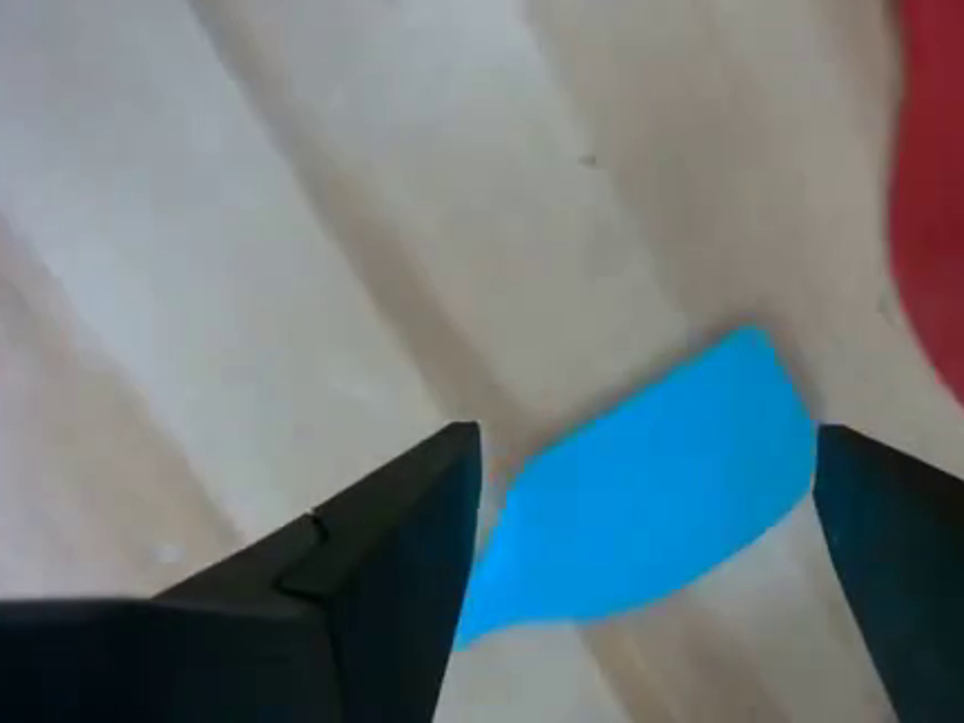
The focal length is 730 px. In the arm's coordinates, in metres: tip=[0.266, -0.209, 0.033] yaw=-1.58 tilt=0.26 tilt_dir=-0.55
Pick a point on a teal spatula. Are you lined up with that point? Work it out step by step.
Teal spatula: at (670, 480)
Spot straight below the gripper: (625, 419)
Offset right in the image ≈ 0.009 m
Offset up in the image ≈ -0.012 m
Image right, in the arm's axes = (cos(yaw), sin(yaw)) = (cos(-1.58), sin(-1.58)) = (-0.009, -1.000)
Image up, in the arm's axes = (-sin(yaw), cos(yaw)) = (1.000, -0.009)
Move = offset right × image right + offset up × image up = 0.009 × (-0.009, -1.000) + (-0.012) × (1.000, -0.009) = (-0.012, -0.009) m
Target = tip + move = (0.266, -0.209) + (-0.012, -0.009) = (0.254, -0.218) m
Distance to move = √((-0.012)² + (-0.009)²) = 0.015 m
Lined up (within 0.02 m)? 0.015 < 0.02, so yes
